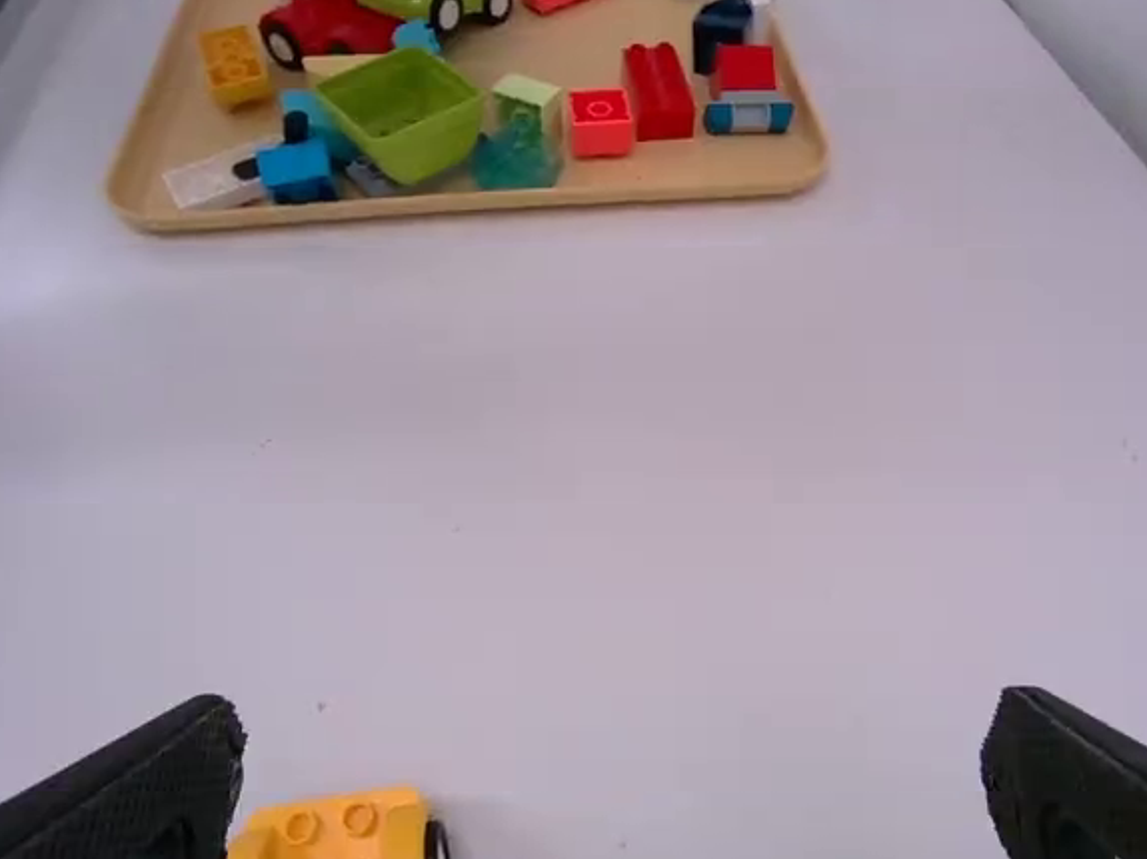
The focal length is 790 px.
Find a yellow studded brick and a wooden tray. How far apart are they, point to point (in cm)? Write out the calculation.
Yellow studded brick: pixel (236, 66), depth ≈ 43.8 cm
Wooden tray: pixel (574, 194), depth ≈ 40.1 cm
Gap in the image plane ≈ 21.1 cm
Depth gap = 43.8 − 40.1 = 3.7 cm
Straight-line distance = √(gap in the image plane² + depth gap²) = √(21.1² + 3.7²) = 21.4 cm
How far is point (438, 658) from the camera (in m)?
0.27
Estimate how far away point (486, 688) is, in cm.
26.6
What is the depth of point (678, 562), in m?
0.29
